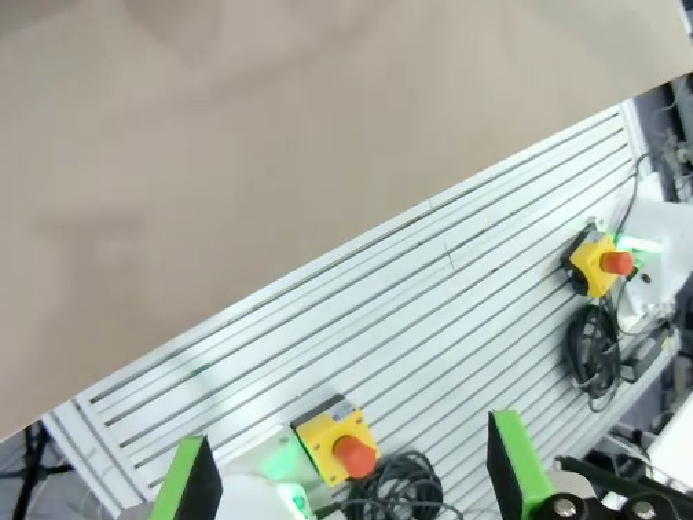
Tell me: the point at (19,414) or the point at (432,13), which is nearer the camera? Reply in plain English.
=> The point at (19,414) is closer to the camera.
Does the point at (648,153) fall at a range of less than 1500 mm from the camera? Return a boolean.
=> True
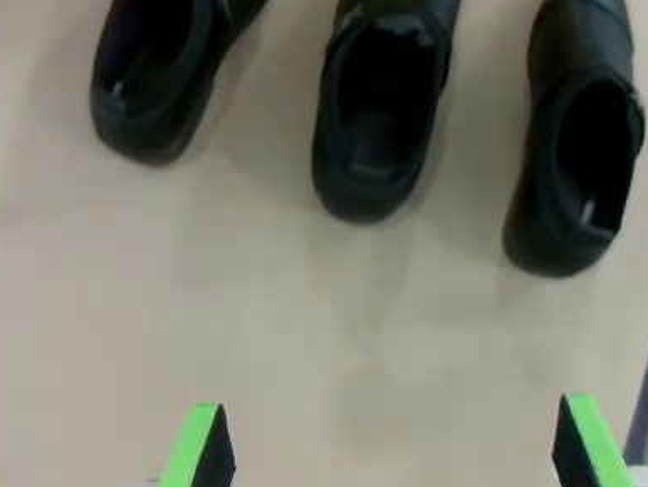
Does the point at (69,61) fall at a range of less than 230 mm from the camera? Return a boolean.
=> False
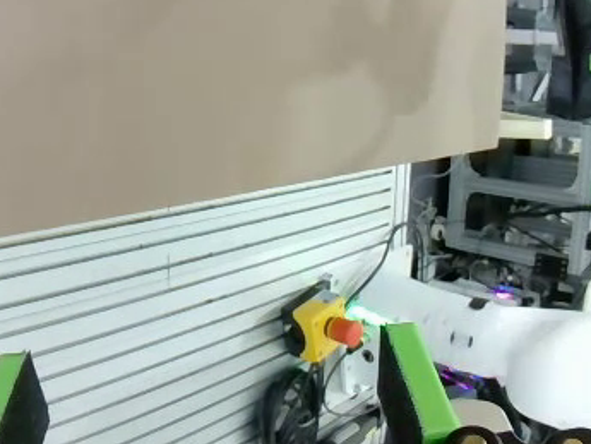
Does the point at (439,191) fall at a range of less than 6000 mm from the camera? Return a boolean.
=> True
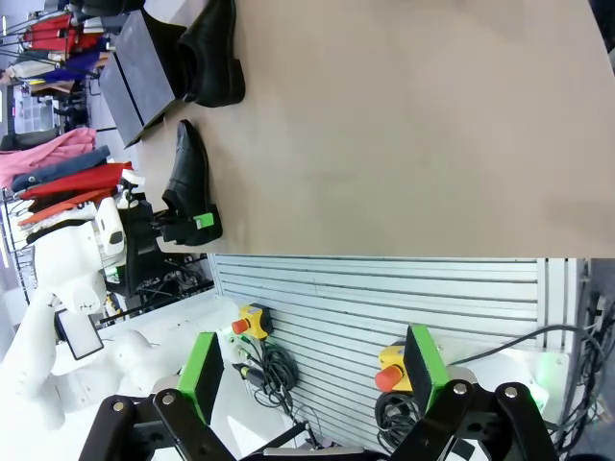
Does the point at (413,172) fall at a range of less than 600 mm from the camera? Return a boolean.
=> True
